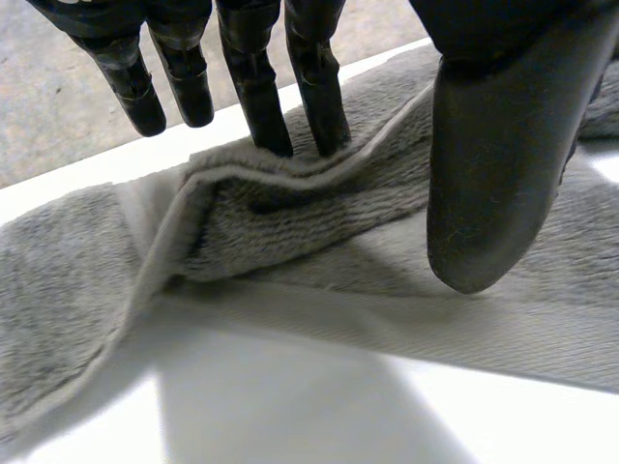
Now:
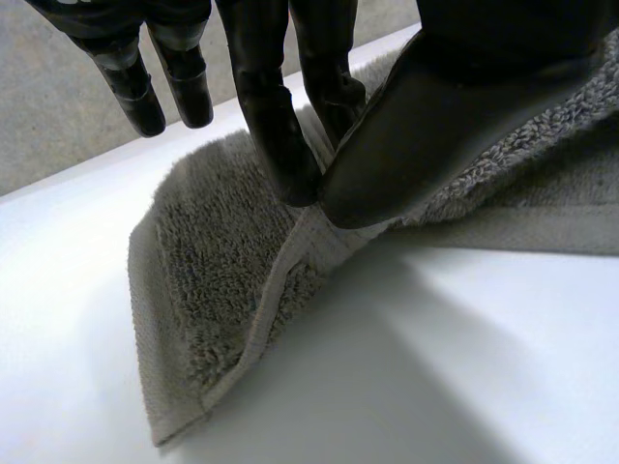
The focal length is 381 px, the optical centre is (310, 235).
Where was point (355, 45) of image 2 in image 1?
hidden
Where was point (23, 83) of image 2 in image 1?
out of view
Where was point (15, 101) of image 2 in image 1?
out of view
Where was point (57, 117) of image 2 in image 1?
out of view
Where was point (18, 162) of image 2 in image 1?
out of view
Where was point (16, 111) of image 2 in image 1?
out of view
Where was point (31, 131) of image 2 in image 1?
out of view
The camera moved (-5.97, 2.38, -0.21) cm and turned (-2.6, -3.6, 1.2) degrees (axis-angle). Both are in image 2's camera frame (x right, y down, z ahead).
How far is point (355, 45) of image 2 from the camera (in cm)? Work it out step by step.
In image 1: hidden, so can't triangulate
Estimated depth ~ 67.3 cm
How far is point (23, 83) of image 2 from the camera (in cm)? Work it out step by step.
In image 1: out of view, so can't triangulate
Estimated depth ~ 50.9 cm
